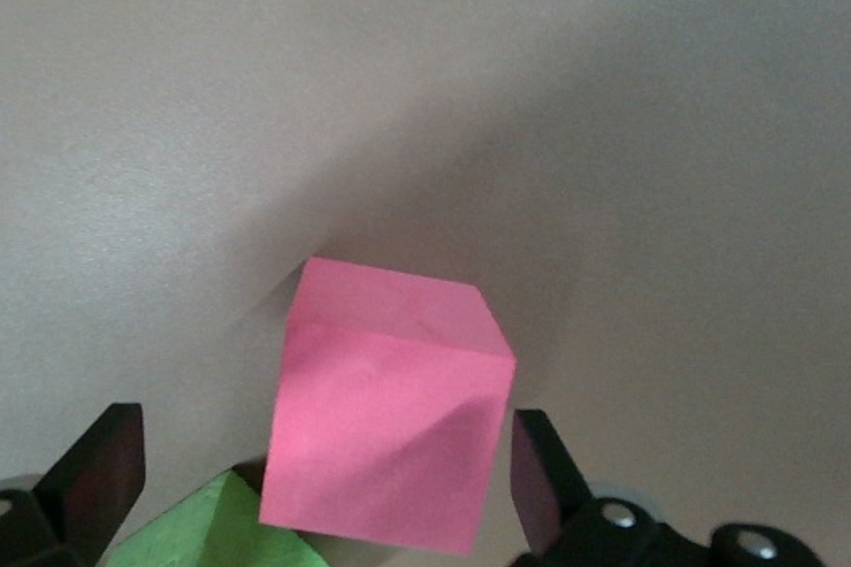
in this photo, which way does the pink cube at (x=386, y=412) have to slide to end up at the green block at (x=209, y=545): right or left?
1) right
2) left
2
Approaching the green block at (x=209, y=545): gripper up or down in frame?
1) down
2) up
1
Does the gripper overshoot the green block at (x=209, y=545) with its fingertips when it advances 0.07 meters in its pointing direction?
1) Yes
2) No
1
Toward the green block at (x=209, y=545) in the image: is the pink cube at (x=386, y=412) moved up or down?
1) up
2) down
2
